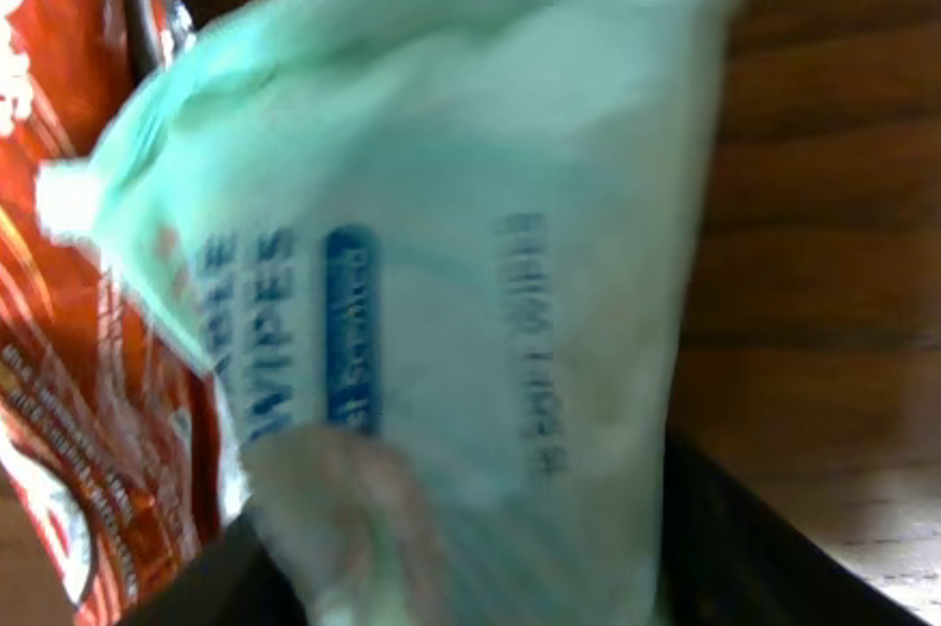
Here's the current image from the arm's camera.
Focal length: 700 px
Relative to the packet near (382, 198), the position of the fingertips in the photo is lower.
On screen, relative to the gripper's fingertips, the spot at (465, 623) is lower.
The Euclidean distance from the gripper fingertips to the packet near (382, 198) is 49 mm.
